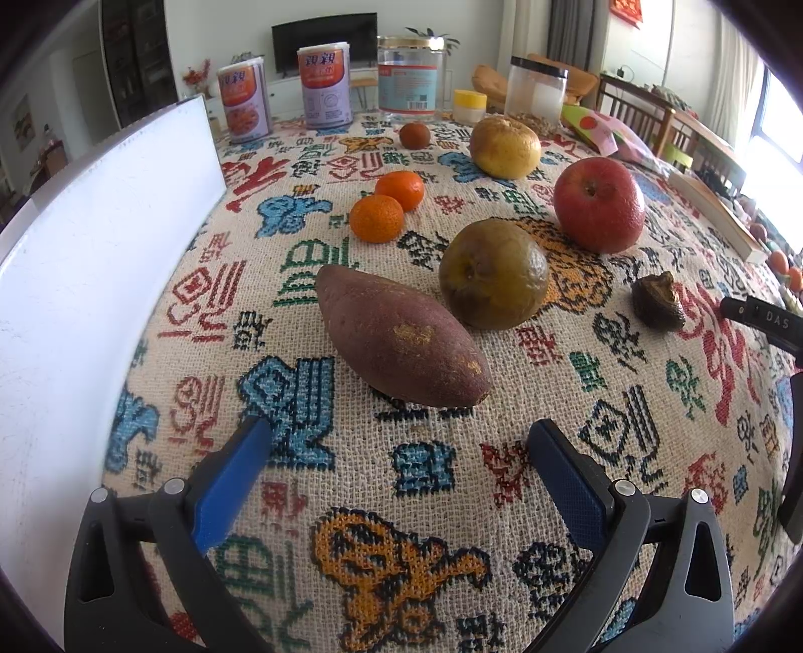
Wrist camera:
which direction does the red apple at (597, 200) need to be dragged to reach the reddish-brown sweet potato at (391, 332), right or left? left
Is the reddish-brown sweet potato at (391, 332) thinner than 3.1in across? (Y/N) Y
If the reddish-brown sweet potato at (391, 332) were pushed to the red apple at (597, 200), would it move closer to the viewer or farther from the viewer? farther
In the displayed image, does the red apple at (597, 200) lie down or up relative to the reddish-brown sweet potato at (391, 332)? up
